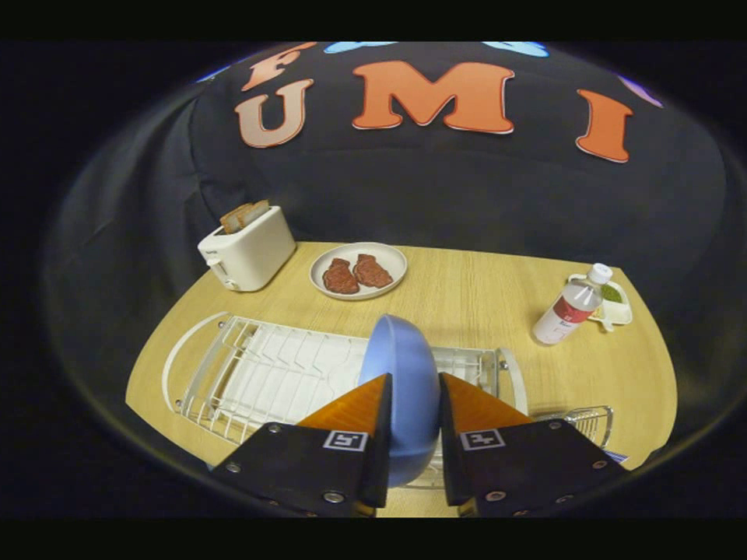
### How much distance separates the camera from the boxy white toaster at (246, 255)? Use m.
0.399m

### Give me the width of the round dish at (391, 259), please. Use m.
0.194m

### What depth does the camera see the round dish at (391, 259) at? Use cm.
51.9cm

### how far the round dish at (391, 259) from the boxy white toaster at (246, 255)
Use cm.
28.9cm

